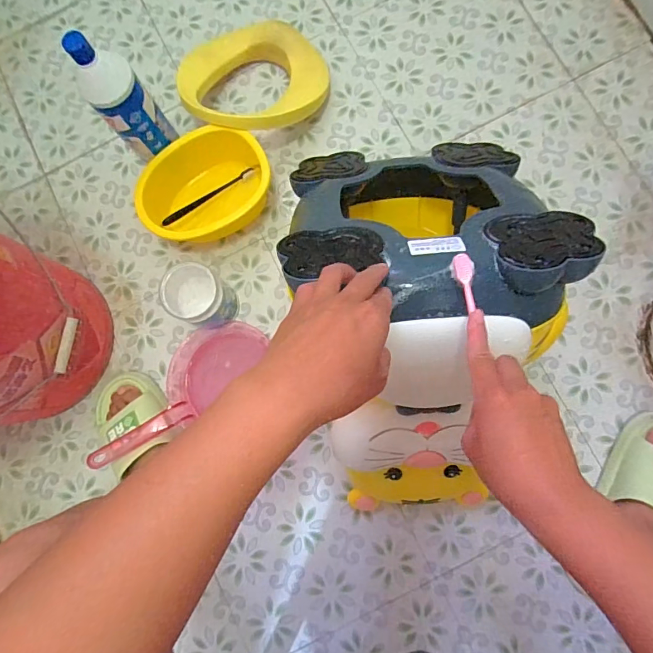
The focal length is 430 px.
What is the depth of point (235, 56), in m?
0.68
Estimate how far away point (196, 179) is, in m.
0.65
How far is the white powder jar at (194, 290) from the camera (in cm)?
66.0
